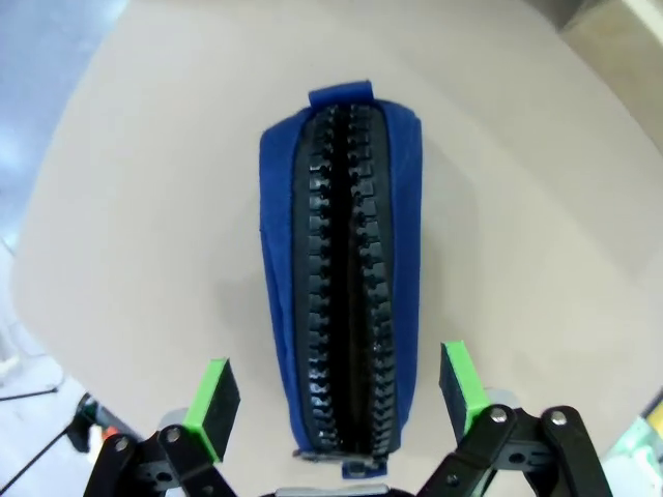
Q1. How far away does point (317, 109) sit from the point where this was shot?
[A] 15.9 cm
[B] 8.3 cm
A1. [A] 15.9 cm

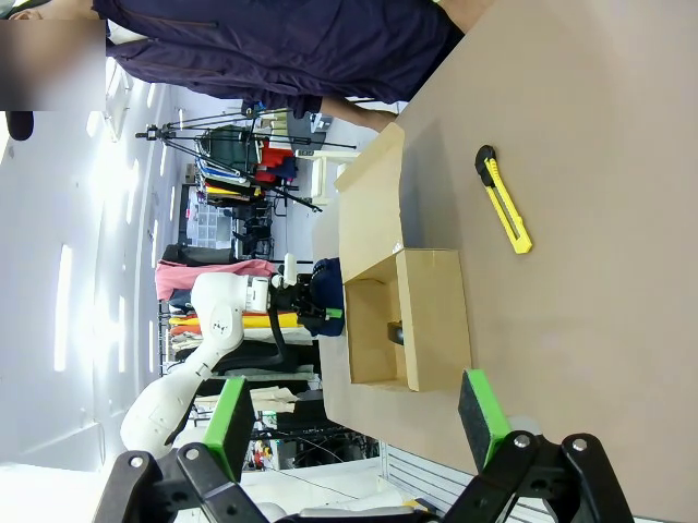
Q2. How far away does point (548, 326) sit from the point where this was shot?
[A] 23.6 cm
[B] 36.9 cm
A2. [B] 36.9 cm

